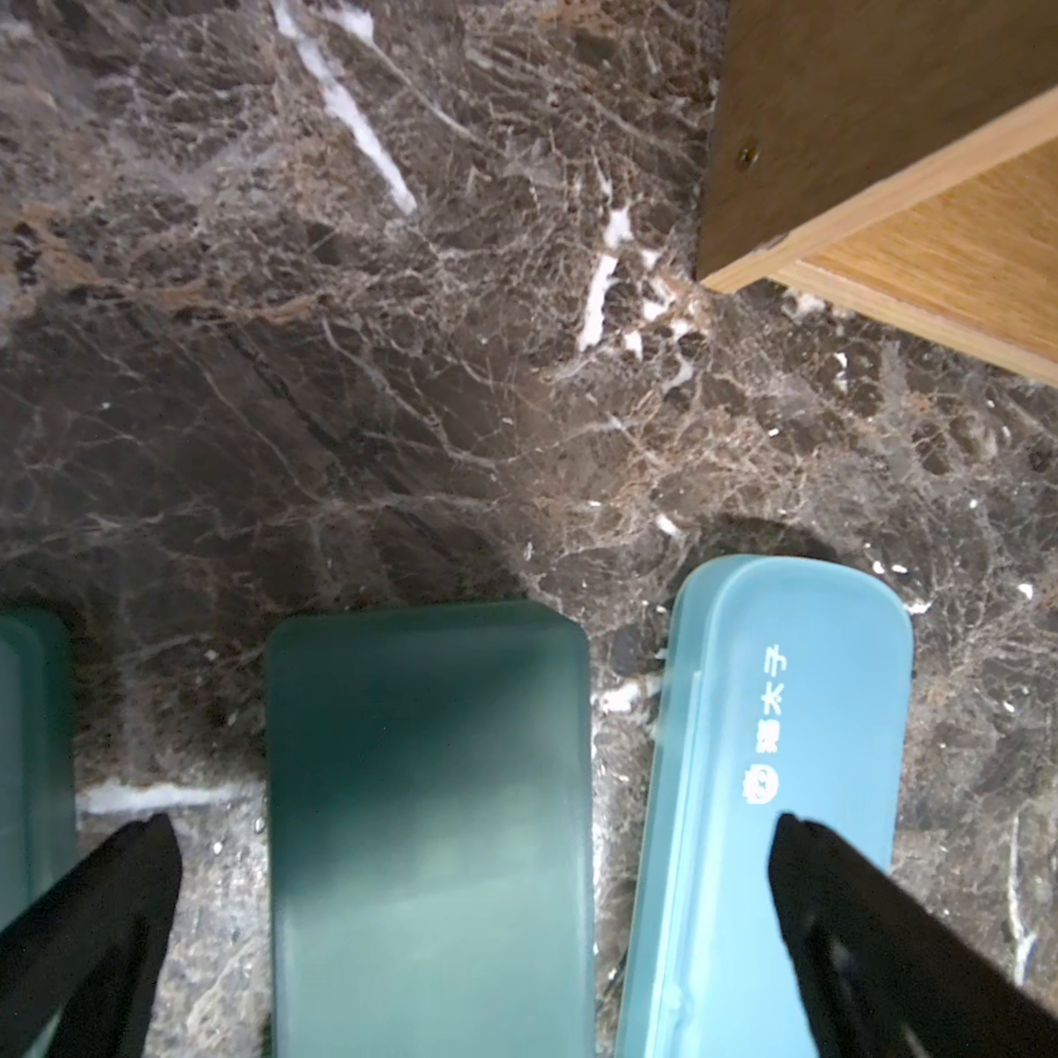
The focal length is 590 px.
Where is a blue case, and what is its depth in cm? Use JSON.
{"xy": [791, 633], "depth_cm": 15.7}
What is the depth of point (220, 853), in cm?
13.0
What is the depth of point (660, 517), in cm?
16.7
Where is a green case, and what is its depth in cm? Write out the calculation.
Position in the image: (426, 714)
Endpoints: (271, 833), (591, 829)
Size in the image = √((591 - 271)² + (833 - 829)²) = 320 px
Actual size ≈ 6.6 cm
Depth = focal length · actual size / size in the image = 590 · 6.6 / 320 = 12.2 cm
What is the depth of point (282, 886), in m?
0.11
